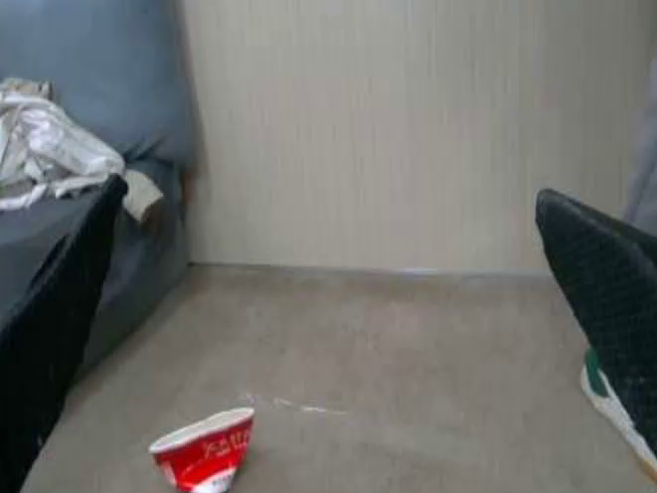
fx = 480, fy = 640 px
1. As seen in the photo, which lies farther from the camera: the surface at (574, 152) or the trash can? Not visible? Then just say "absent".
absent
2. How much distance separates the camera from the crushed red-and-white cup? Not visible? Then just say "absent".
Around 73.6 cm.
